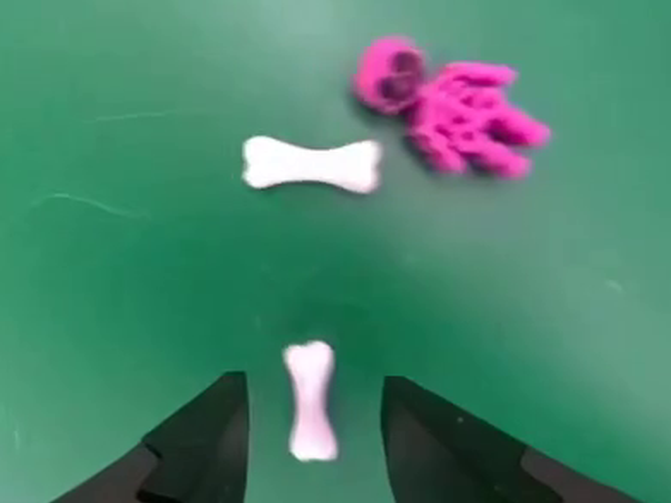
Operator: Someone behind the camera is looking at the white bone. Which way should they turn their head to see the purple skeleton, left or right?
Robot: Right.
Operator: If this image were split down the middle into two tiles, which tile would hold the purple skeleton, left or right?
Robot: Right.
